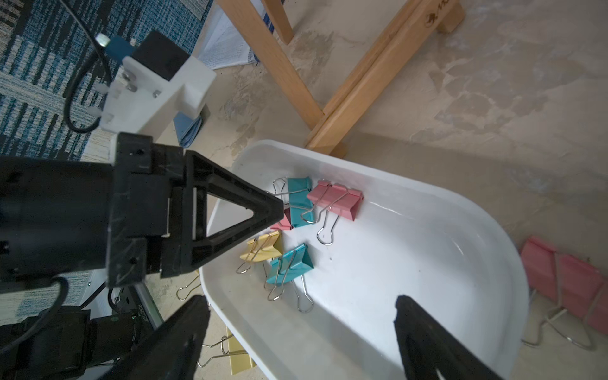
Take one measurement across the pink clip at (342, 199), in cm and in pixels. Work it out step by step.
Actual size ≈ 5.1 cm
Edges: (314, 188), (359, 207)
Size in pixels = √((359 - 314)² + (207 - 188)²) = 49 px
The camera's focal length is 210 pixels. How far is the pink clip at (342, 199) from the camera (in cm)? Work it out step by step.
Distance from the camera = focal length × actual size / size in pixels = 210 × 5.1 / 49 = 21.9 cm
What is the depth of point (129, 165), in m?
0.110
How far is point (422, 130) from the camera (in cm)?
20.2
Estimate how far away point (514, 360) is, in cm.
9.8
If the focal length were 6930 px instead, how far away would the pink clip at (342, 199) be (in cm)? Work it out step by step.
Distance from the camera = focal length × actual size / size in pixels = 6930 × 5.1 / 49 = 721.3 cm
